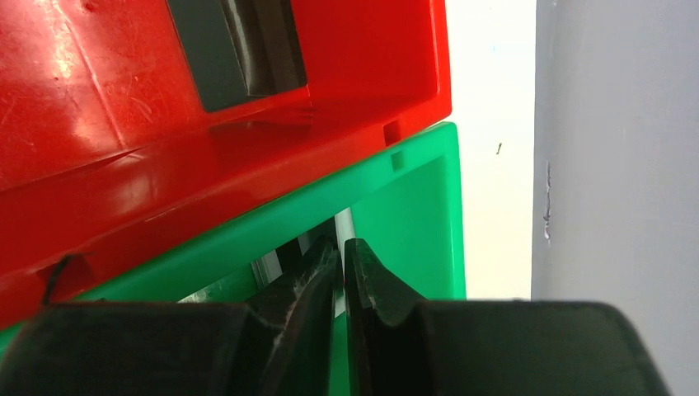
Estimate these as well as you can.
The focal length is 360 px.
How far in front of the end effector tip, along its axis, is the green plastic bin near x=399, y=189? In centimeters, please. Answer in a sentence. For the fingertips to be even with the green plastic bin near x=399, y=189, the arm must advance 2.0 centimeters.
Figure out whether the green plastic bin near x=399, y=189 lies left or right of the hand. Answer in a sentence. The green plastic bin near x=399, y=189 is positioned to the gripper's right.
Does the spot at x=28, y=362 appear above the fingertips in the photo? No.
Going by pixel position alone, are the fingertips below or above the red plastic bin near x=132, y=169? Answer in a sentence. In the photo, the fingertips are below the red plastic bin near x=132, y=169.
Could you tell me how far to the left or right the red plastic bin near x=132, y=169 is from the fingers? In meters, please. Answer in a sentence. For the fingers to line up with the red plastic bin near x=132, y=169, the hand should shift 0.066 meters to the left.
